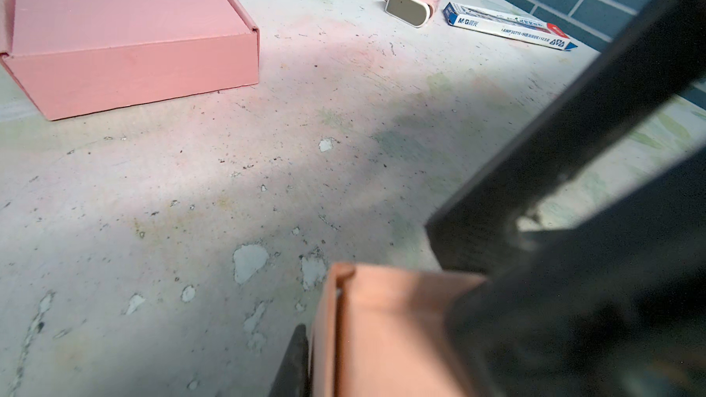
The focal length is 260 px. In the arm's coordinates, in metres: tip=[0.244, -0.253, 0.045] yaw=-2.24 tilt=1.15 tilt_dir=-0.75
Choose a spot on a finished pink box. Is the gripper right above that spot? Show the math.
Finished pink box: pixel (101, 45)
Going straight down, the gripper lands at: (317, 337)
Offset right in the picture ≈ -0.139 m
Offset up in the picture ≈ 0.150 m
Picture right, in the arm's axes = (cos(yaw), sin(yaw)) = (cos(-2.24), sin(-2.24)) = (-0.620, -0.784)
Picture up, in the arm's axes = (-sin(yaw), cos(yaw)) = (0.784, -0.620)
Move = offset right × picture right + offset up × picture up = -0.139 × (-0.620, -0.784) + 0.150 × (0.784, -0.620) = (0.204, 0.016) m
Goal = tip + move = (0.244, -0.253) + (0.204, 0.016) = (0.448, -0.237) m
Distance to move = √(0.204² + 0.016²) = 0.205 m
Lined up (within 0.02 m)? 0.205 ≥ 0.02, so no
